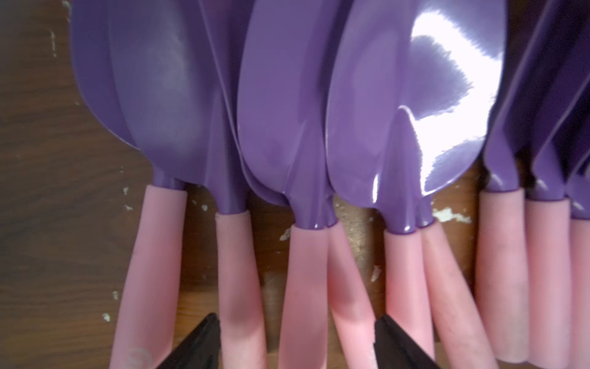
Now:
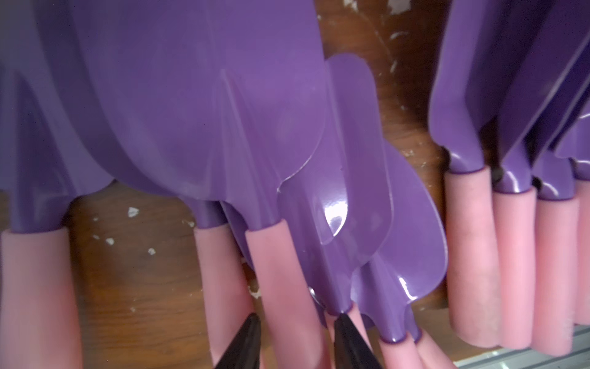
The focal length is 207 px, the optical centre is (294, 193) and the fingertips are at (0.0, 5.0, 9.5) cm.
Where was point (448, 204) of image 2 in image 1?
[484, 219]
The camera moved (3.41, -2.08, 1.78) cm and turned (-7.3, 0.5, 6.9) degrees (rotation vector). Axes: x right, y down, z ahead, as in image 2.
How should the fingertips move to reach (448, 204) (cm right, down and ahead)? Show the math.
Match in image 1: (484, 219)
Lens distortion: small
Without the rotation = (484, 219) rotated by (7.3, -0.5, -6.9) degrees = (481, 170)
Parallax in y = 170 - 204 = -34 px
Pixels from centre = 170 - 193 = -23 px
Depth = (focal length × move down - pixels from centre × move ahead) / parallax = (207 × (-2.08) - (-23) × 1.78) / (-34) = (-430.56 - (-40.94)) / (-34) = -389.62 / (-34) = 11.5 cm
Right of the camera = (x - centre x) × depth / focal length = (448 - 294) × 11.5 / 207 = 8.6 cm
Down from the camera = (y - centre y) × depth / focal length = (204 - 193) × 11.5 / 207 = 0.6 cm
From the fingertips = (right, down, depth) - fingertips = (8.6, 0.6, 11.5) - (0.0, 5.0, 9.5) = (8.6, -4.4, 2.0) cm
Between the fingers? no
